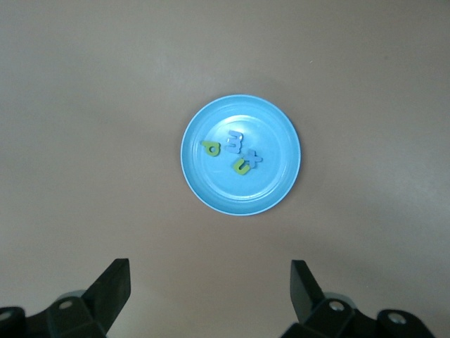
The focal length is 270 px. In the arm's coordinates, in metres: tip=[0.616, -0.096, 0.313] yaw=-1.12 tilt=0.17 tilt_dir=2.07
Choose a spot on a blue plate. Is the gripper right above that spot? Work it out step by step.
Blue plate: at (271, 190)
Going straight down, the gripper lands at: (252, 190)
Offset right in the picture ≈ 0.031 m
Offset up in the picture ≈ 0.002 m
Picture right, in the arm's axes = (cos(yaw), sin(yaw)) = (cos(-1.12), sin(-1.12)) = (0.436, -0.900)
Picture up, in the arm's axes = (-sin(yaw), cos(yaw)) = (0.900, 0.436)
Move = offset right × picture right + offset up × picture up = 0.031 × (0.436, -0.900) + 0.002 × (0.900, 0.436) = (0.015, -0.027) m
Target = tip + move = (0.616, -0.096) + (0.015, -0.027) = (0.631, -0.123) m
Distance to move = √(0.015² + (-0.027)²) = 0.031 m
Lined up (within 0.02 m)? 0.031 ≥ 0.02, so no
